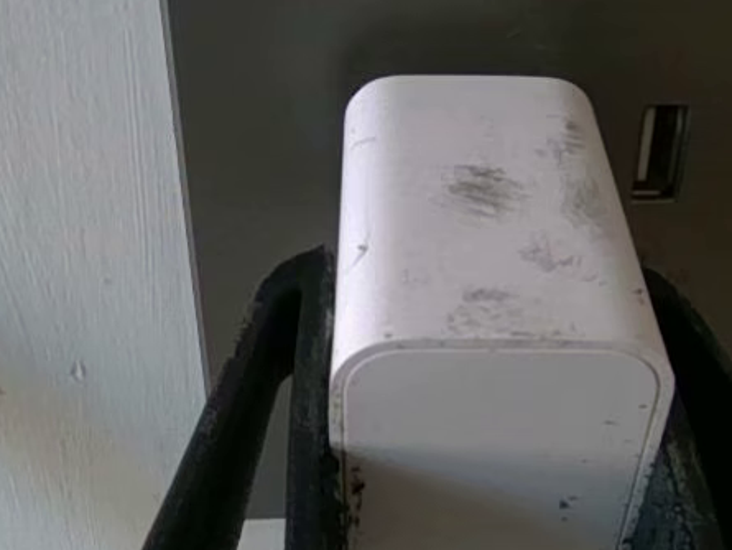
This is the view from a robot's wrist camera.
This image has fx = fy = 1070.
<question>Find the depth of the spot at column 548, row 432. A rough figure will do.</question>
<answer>The depth of the spot at column 548, row 432 is 10 cm.</answer>
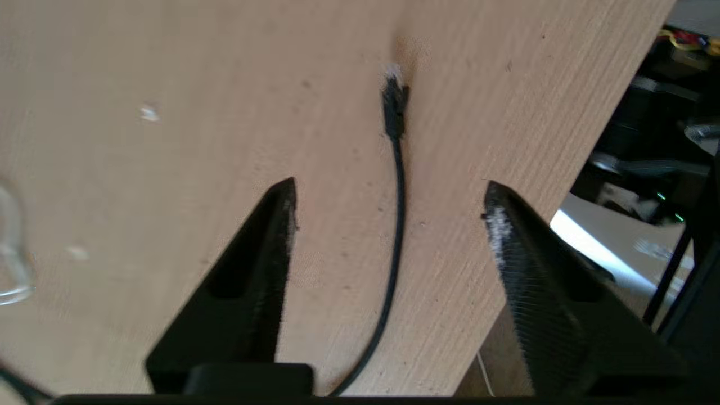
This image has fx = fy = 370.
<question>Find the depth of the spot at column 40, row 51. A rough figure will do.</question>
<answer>The depth of the spot at column 40, row 51 is 26 cm.</answer>
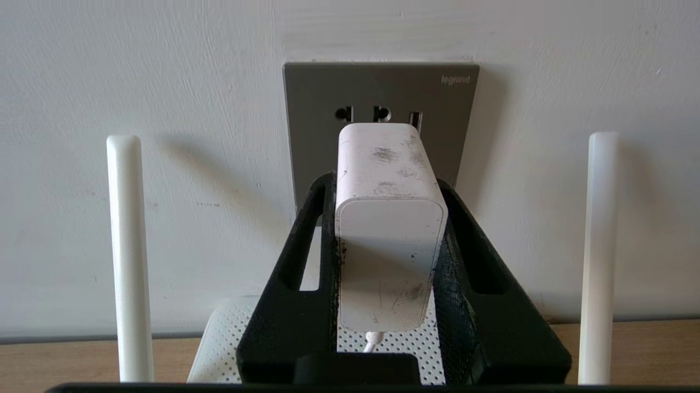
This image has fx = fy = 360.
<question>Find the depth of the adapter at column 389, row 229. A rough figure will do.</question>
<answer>The depth of the adapter at column 389, row 229 is 10 cm.</answer>
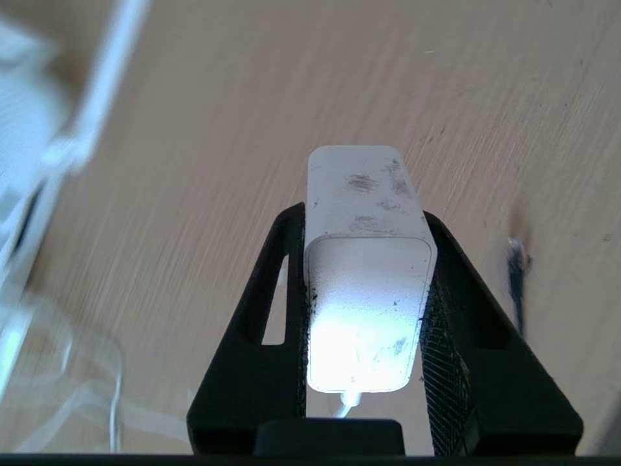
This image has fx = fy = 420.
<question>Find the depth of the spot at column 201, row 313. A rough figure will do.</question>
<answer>The depth of the spot at column 201, row 313 is 31 cm.</answer>
